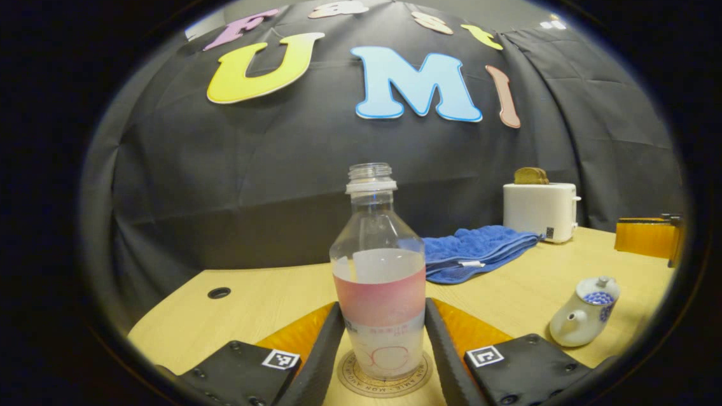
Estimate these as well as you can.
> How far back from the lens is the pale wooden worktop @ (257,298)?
roughly 304 mm
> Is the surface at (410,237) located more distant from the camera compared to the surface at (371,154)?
no
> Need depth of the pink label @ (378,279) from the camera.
roughly 98 mm
